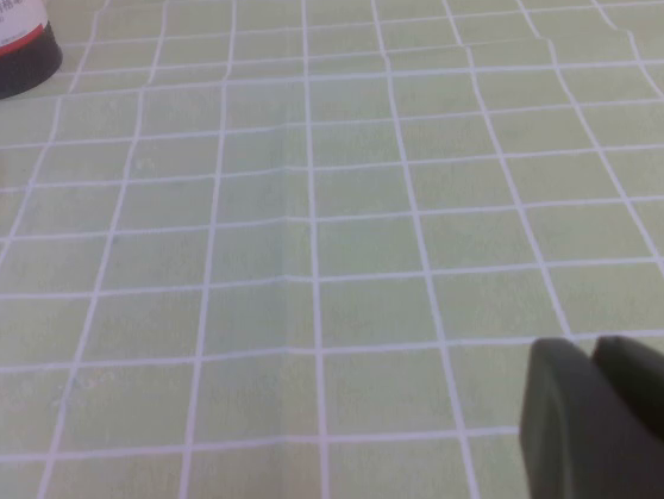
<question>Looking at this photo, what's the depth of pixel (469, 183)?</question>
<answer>349 millimetres.</answer>
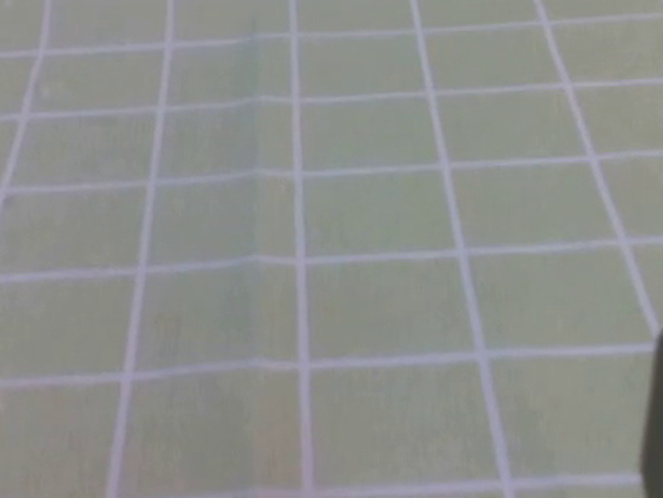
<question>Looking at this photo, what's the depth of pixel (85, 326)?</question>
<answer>293 millimetres.</answer>
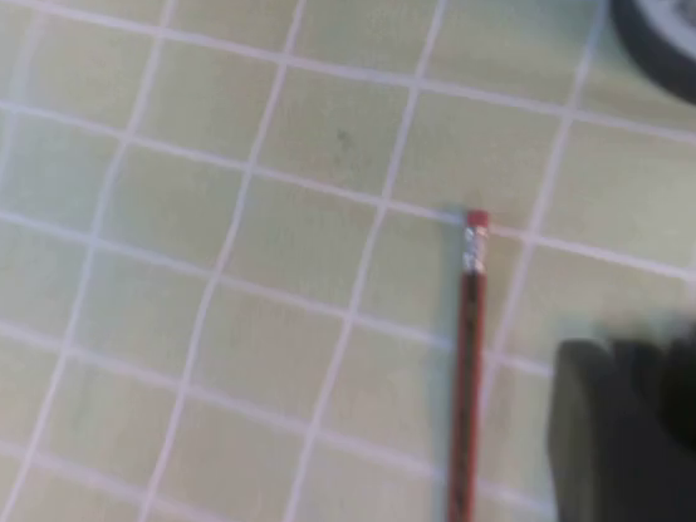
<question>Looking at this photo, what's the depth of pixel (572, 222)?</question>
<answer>233 millimetres.</answer>
